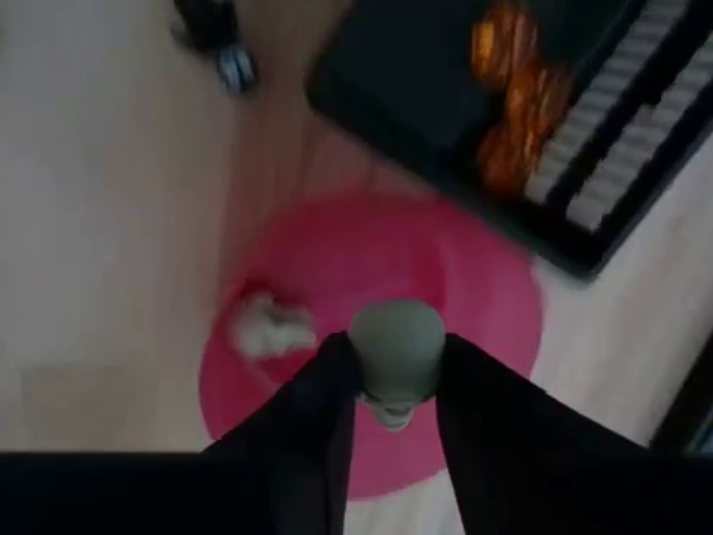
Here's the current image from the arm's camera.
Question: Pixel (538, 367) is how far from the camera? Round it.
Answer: 25 centimeters

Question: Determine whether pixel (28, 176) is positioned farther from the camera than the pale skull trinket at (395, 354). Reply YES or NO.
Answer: YES

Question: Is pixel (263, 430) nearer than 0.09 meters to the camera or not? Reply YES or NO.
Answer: YES

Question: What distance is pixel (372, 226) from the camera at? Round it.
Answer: 17 centimeters

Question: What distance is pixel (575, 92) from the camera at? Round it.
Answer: 17 centimeters

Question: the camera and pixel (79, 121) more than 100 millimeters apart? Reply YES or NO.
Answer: YES

